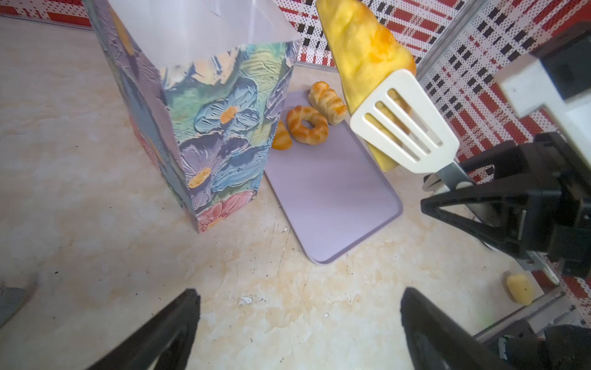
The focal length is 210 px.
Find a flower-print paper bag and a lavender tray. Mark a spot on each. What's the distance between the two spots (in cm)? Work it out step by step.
Flower-print paper bag: at (202, 58), depth ≈ 12.2 cm
Lavender tray: at (339, 201), depth ≈ 43.2 cm
Offset in the image plane ≈ 17.5 cm
Depth offset = 43.2 - 12.2 = 31.0 cm
Total distance = √(offset in the image plane² + depth offset²) = √(17.5² + 31.0²) = 35.6 cm
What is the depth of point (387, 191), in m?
0.49
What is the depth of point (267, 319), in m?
0.30
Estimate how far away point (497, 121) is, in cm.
61.8
